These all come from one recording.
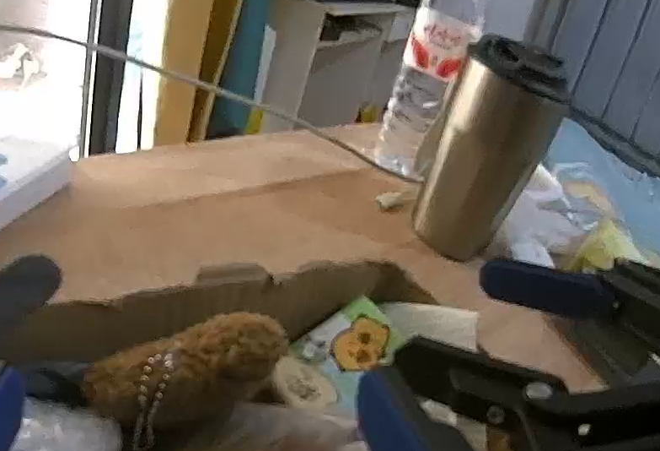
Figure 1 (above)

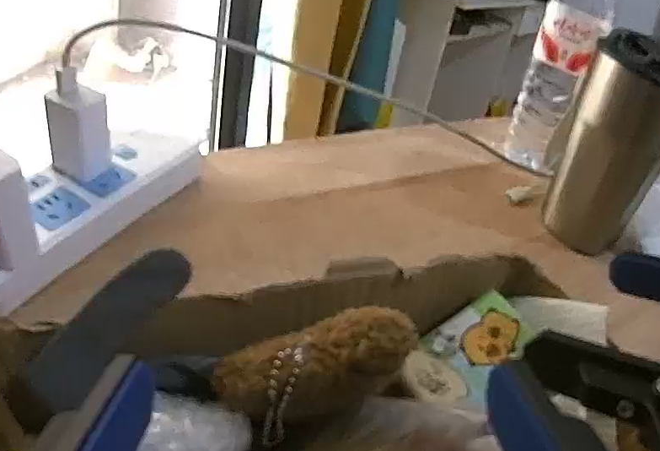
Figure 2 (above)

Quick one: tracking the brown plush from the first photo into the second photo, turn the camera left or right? right
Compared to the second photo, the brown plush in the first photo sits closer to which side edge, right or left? left
